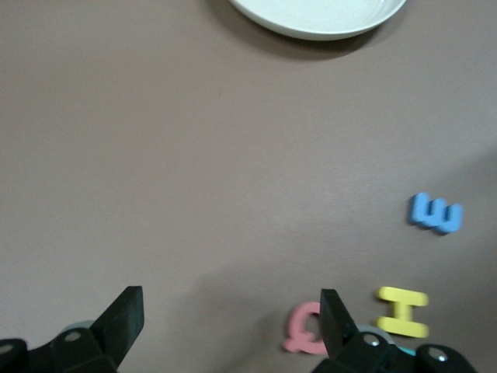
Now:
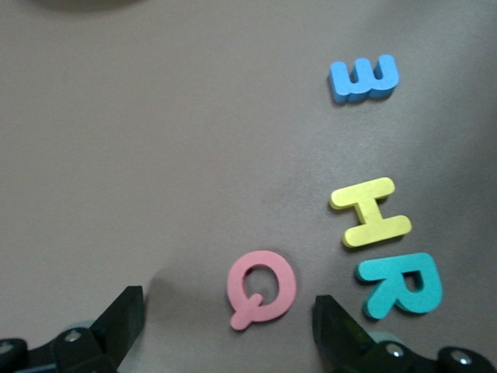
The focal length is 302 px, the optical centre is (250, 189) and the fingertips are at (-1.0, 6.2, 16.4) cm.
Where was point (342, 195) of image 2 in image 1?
[389, 293]
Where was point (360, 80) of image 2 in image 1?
[434, 215]
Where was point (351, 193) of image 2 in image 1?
[396, 294]
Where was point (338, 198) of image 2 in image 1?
[385, 293]
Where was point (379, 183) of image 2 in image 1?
[418, 296]
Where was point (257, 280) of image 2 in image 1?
[313, 324]
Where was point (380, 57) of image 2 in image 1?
[455, 204]
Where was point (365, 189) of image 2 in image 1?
[407, 296]
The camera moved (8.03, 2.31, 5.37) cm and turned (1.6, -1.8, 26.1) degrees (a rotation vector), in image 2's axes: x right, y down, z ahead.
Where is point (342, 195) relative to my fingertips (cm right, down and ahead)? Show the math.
Match in image 1: (389, 293)
Lens distortion: small
With the camera's turn undone = (389, 293) rotated by (-1.6, 1.8, -26.1) degrees = (436, 228)
Shift in x = 436 − 342 = 94 px
Pixels from centre = 436 − 250 = 186 px
Depth = (focal length × move right − pixels from centre × move ahead) / shift = (302 × 8.03 − 186 × 5.37) / 94 = (2425.06 − 998.82) / 94 = 1426.24 / 94 = 15.2 cm
Right of the camera = (x − centre x) × depth / focal length = (342 − 250) × 15.2 / 302 = 4.6 cm
Down from the camera = (y − centre y) × depth / focal length = (195 − 189) × 15.2 / 302 = 0.3 cm
Offset = (right, down, depth) − fingertips = (4.6, 0.3, 15.2) − (-1.0, 6.2, 16.4) = (5.6, -5.9, -1.2) cm
Between the fingers? no
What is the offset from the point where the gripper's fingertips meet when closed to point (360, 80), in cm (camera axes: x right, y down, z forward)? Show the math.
Match in image 1: (434, 215)
Lens distortion: small
With the camera's turn undone = (434, 215) rotated by (-1.6, 1.8, -26.1) degrees = (441, 136)
Shift in x = 441 − 360 = 81 px
Pixels from centre = 441 − 250 = 191 px
Depth = (focal length × move right − pixels from centre × move ahead) / shift = (302 × 8.03 − 191 × 5.37) / 81 = (2425.06 − 1025.67) / 81 = 1399.39 / 81 = 17.3 cm
Right of the camera = (x − centre x) × depth / focal length = (360 − 250) × 17.3 / 302 = 6.3 cm
Down from the camera = (y − centre y) × depth / focal length = (80 − 189) × 17.3 / 302 = -6.2 cm
Offset = (right, down, depth) − fingertips = (6.3, -6.2, 17.3) − (-1.0, 6.2, 16.4) = (7.3, -12.4, 0.9) cm
Between the fingers? no
